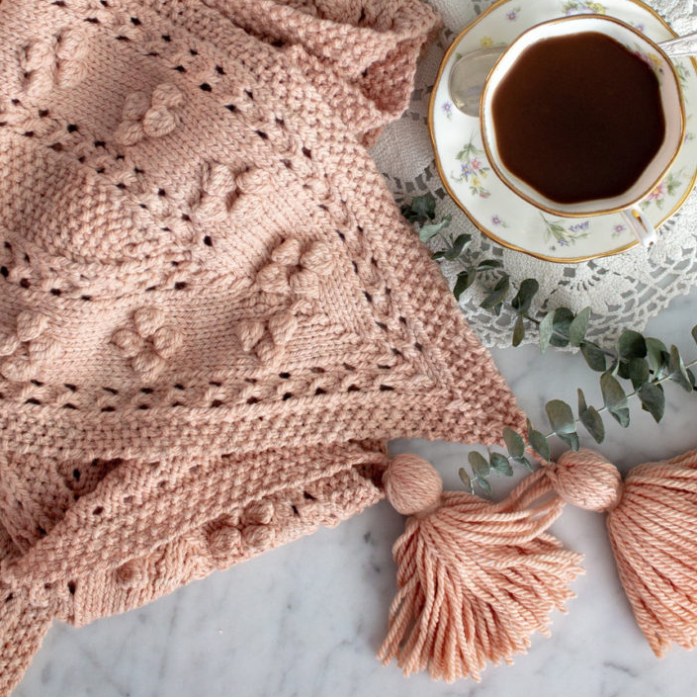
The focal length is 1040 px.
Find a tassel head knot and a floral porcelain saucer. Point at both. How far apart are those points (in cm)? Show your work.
Tassel head knot: pixel (586, 480), depth ~ 53.0 cm
Floral porcelain saucer: pixel (489, 187), depth ~ 52.0 cm
Offset across the image ~ 15.7 cm
Depth offset = 53.0 - 52.0 = 1.0 cm
Distance = sqrt(offset across the image**2 + depth offset**2) = sqrt(15.7**2 + 1.0**2) = 15.7 cm
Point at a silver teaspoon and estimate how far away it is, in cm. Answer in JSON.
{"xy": [678, 45], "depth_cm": 49.5}
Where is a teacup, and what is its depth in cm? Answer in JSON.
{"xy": [583, 118], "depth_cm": 49.4}
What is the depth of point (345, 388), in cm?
53.1
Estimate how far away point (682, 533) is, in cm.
53.0
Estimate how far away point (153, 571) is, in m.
0.54
